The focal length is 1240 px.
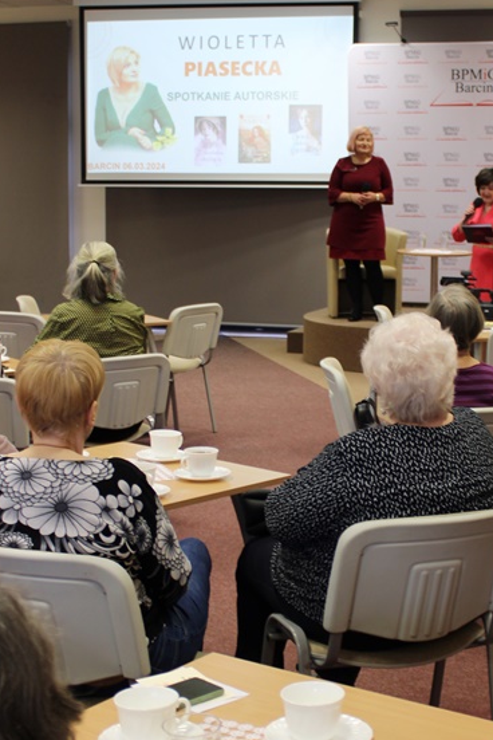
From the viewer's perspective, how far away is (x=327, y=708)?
1.79 m

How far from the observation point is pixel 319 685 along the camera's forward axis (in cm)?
190

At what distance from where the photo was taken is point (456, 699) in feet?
12.7

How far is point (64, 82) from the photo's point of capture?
14161 millimetres

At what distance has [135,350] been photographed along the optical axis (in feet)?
20.5

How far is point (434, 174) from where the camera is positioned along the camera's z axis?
12.0 metres

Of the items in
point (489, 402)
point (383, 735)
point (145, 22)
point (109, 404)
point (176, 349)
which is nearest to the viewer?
point (383, 735)

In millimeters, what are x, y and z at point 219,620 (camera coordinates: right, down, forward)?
(-103, 935, 4603)

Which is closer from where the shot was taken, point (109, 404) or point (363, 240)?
point (109, 404)

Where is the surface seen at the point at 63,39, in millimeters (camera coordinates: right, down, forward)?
(-2029, -3667, 14124)

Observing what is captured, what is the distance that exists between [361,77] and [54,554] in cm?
1026

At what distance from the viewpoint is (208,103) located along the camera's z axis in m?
12.8

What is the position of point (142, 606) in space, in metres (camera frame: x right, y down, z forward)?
(-0.23, 0.51, 2.68)

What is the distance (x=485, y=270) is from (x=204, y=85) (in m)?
4.79

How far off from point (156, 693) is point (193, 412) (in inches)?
273

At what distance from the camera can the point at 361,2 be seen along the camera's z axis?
12.6m

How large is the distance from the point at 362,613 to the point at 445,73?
9.90 metres

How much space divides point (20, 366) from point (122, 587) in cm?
71

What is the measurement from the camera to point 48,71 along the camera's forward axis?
14.2 meters

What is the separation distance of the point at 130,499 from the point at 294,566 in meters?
0.56

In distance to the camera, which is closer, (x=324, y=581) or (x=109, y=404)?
(x=324, y=581)

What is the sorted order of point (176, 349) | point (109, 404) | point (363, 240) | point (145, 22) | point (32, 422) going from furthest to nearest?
point (145, 22) > point (363, 240) > point (176, 349) > point (109, 404) > point (32, 422)

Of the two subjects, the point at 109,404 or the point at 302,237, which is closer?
the point at 109,404
